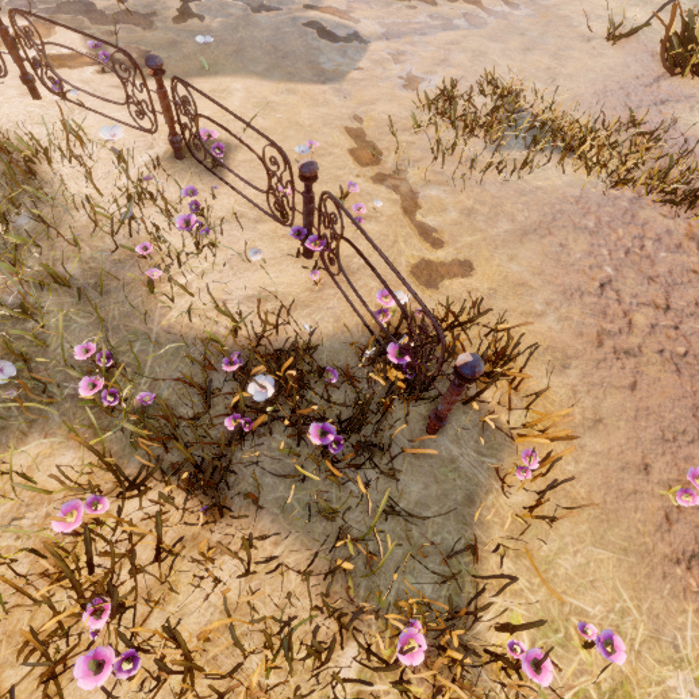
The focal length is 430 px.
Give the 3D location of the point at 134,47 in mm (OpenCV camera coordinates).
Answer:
(-2957, -4157, 6136)

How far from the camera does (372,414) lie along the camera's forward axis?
3274 millimetres

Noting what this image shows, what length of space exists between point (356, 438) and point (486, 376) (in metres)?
1.14

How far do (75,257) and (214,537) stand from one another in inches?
114

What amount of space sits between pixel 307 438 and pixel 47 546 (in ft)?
5.16

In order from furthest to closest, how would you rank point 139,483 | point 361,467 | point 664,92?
point 664,92, point 361,467, point 139,483

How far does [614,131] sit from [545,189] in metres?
1.85

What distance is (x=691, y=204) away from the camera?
4797mm

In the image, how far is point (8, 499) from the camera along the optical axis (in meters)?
2.84

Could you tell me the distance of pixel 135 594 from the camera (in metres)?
2.44

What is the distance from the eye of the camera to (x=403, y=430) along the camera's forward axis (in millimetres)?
3222

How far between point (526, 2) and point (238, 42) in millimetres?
5962

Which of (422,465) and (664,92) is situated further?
(664,92)

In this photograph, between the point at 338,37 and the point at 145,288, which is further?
the point at 338,37

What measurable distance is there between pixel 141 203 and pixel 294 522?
3457 millimetres

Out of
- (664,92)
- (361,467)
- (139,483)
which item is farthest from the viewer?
(664,92)

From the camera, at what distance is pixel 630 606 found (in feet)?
8.64

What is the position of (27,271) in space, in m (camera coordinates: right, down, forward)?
(-2.85, -0.69, 3.95)

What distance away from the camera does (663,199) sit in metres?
4.90

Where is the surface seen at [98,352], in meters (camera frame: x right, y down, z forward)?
(-2.01, 0.03, 3.53)

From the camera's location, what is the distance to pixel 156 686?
7.30ft

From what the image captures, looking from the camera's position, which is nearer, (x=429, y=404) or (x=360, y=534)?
(x=360, y=534)

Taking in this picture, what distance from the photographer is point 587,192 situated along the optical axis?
5083 mm
